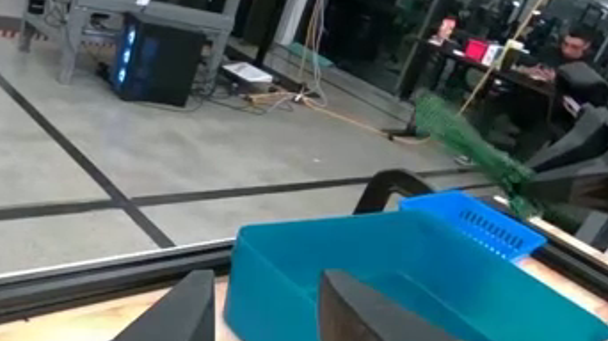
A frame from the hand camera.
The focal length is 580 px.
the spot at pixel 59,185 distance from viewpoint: 6.9 ft
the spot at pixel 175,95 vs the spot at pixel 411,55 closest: the spot at pixel 175,95
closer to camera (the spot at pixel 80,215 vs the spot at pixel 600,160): the spot at pixel 600,160
